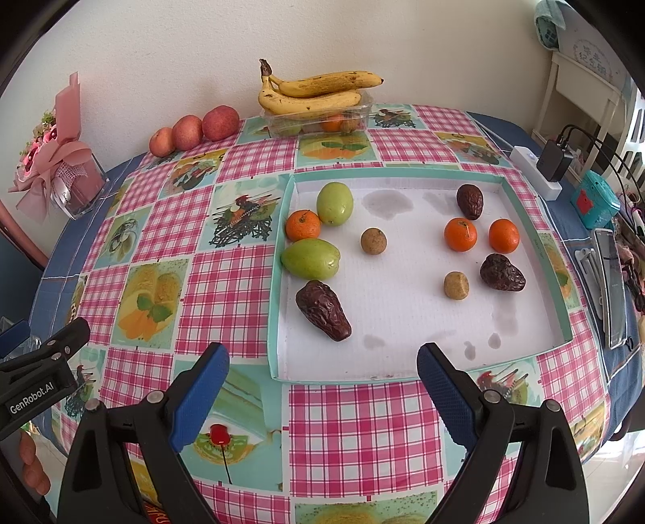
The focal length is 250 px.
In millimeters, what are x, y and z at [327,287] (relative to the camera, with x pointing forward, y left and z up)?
(203, -5, -8)

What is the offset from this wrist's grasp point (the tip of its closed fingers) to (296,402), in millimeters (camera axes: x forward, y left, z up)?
(54, 22, -66)

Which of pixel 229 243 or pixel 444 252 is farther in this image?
pixel 229 243

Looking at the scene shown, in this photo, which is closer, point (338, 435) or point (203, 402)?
point (203, 402)

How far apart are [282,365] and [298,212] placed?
147 millimetres

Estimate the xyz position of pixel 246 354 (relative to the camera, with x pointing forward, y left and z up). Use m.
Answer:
(0.208, 0.068, -0.070)

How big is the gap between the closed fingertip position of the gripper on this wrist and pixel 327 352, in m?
0.076

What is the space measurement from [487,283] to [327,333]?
15.9 cm

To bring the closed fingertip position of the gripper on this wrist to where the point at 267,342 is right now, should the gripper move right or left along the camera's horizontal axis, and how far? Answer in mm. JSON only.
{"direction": "left", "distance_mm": 42}

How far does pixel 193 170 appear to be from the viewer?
359 millimetres

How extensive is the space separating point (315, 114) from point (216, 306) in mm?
310

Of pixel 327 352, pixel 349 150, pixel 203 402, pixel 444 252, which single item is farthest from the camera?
pixel 349 150

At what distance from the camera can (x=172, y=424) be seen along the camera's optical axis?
0.056m

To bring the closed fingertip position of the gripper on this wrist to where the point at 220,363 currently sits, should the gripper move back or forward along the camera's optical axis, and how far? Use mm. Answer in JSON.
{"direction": "back", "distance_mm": 31}

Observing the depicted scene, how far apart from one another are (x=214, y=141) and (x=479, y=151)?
0.503m

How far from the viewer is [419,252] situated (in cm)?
23.8

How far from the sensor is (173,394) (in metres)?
0.068

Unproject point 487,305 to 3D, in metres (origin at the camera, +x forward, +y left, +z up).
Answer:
(0.201, -0.161, -0.028)

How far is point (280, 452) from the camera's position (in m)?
0.161

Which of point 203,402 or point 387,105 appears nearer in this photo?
point 203,402

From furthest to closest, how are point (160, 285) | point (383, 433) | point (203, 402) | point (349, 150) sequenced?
point (349, 150) → point (160, 285) → point (383, 433) → point (203, 402)

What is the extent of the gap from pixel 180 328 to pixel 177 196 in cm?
22.8

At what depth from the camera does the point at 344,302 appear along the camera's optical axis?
0.724ft

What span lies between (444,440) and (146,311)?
0.334 metres

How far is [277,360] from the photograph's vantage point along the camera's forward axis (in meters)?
0.189

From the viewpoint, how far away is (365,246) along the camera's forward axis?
234 millimetres

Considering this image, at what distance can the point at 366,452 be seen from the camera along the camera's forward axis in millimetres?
155
